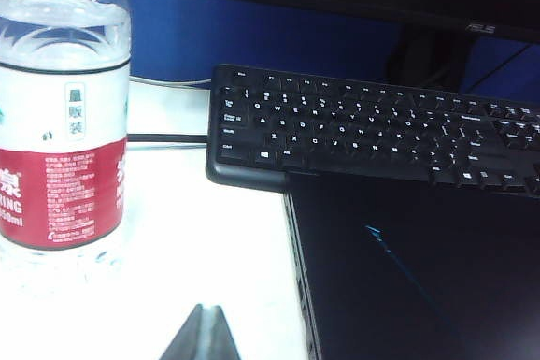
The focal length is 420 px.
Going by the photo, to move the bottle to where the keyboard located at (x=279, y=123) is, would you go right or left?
right
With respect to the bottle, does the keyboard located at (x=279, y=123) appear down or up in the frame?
down
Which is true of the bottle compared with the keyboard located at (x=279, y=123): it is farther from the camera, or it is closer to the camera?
closer
